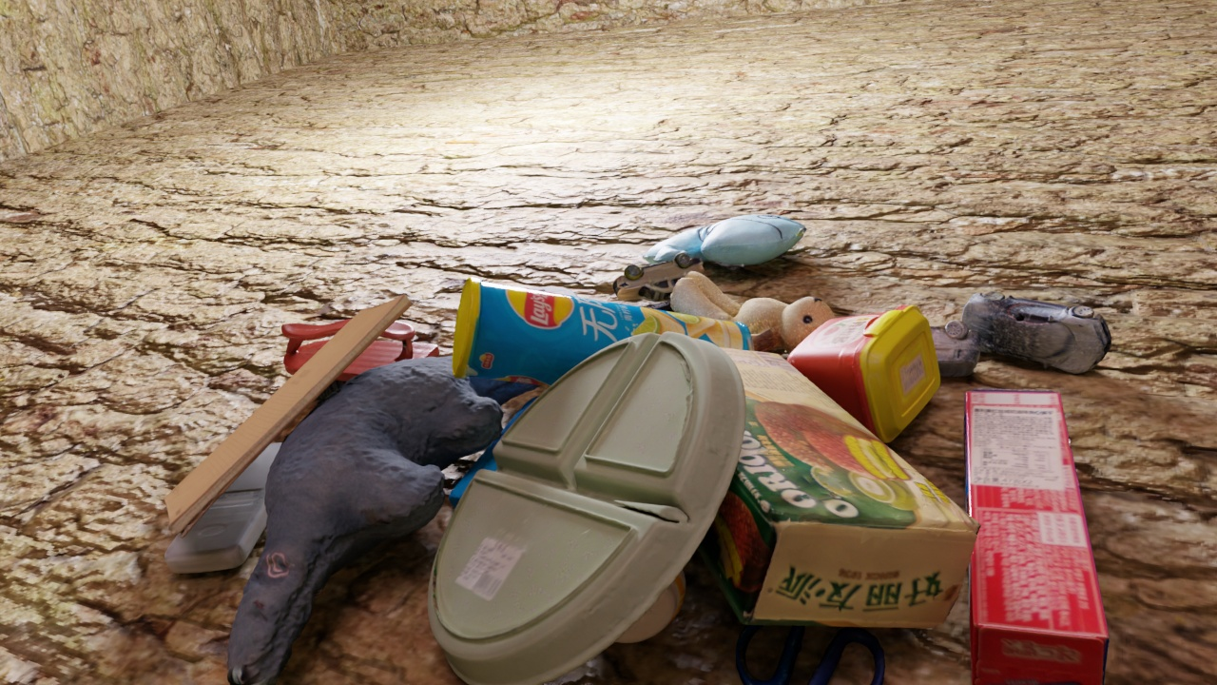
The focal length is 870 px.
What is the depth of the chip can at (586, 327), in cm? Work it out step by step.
Edges: (460, 300), (753, 346)
Real span across the view ≈ 21.5 cm
Span in the image = sqrt((753 - 460)^2 + (346 - 300)^2) = 297 px
Distance from the camera = focal length * real span / span in the image = 870 * 21.5 / 297 = 63.0 cm
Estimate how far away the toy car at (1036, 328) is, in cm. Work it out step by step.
Edges: (962, 321), (1111, 343)
Real span across the view ≈ 11.4 cm
Span in the image = sqrt((1111 - 962)^2 + (343 - 321)^2) = 151 px
Distance from the camera = focal length * real span / span in the image = 870 * 11.4 / 151 = 65.7 cm
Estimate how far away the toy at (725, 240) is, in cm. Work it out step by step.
Edges: (645, 254), (805, 232)
Real span across the view ≈ 16.6 cm
Span in the image = sqrt((805 - 645)^2 + (254 - 232)^2) = 162 px
Distance from the camera = focal length * real span / span in the image = 870 * 16.6 / 162 = 89.1 cm
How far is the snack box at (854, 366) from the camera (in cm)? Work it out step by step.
Edges: (817, 326), (919, 412)
Real span across the view ≈ 9.5 cm
Span in the image = sqrt((919 - 817)^2 + (412 - 326)^2) = 133 px
Distance from the camera = focal length * real span / span in the image = 870 * 9.5 / 133 = 62.1 cm
